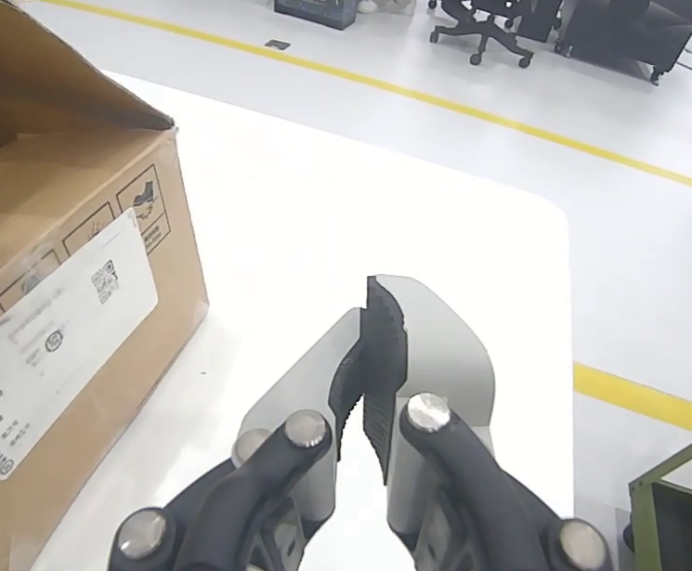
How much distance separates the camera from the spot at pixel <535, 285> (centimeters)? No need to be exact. Close to 45 cm.
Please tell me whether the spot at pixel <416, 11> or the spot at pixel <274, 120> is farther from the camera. The spot at pixel <416, 11> is more distant.
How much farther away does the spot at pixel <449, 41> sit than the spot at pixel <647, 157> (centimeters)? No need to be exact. by 71 cm
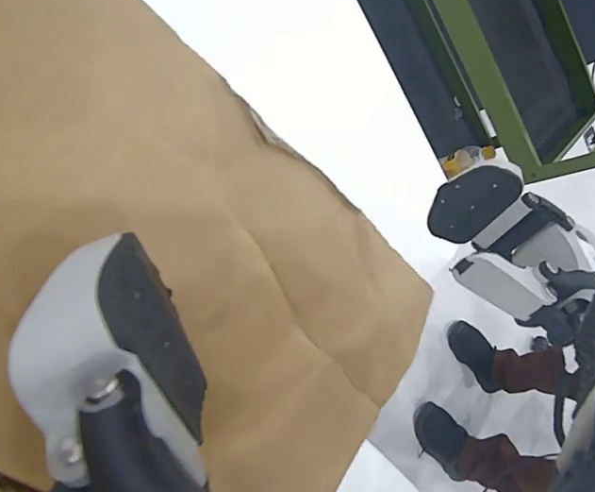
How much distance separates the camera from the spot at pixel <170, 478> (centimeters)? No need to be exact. Close to 7 cm.
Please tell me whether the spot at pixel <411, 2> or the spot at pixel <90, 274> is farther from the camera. The spot at pixel <411, 2> is more distant.
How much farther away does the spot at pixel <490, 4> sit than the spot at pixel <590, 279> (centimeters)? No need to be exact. by 60 cm
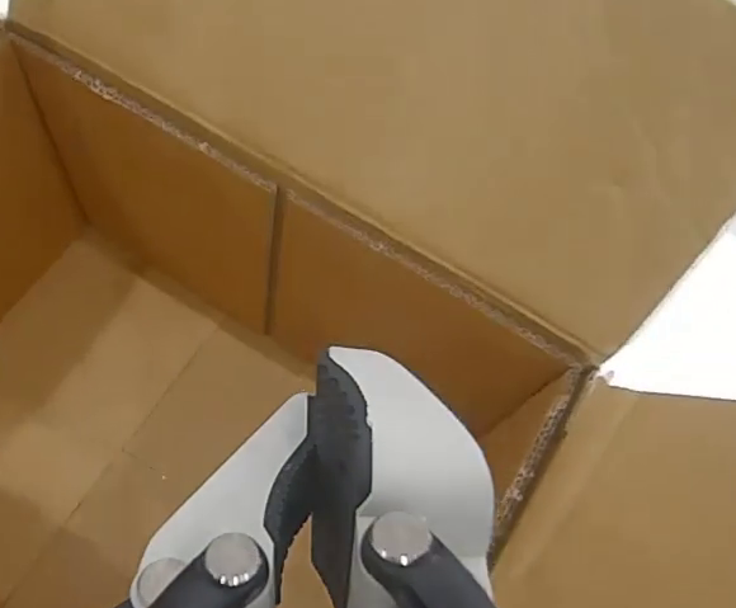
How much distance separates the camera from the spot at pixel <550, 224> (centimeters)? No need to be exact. Close to 24 cm.
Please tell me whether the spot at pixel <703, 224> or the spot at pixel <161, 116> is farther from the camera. The spot at pixel <161, 116> is more distant.
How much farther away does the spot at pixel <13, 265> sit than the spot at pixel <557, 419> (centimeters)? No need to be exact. by 11 cm
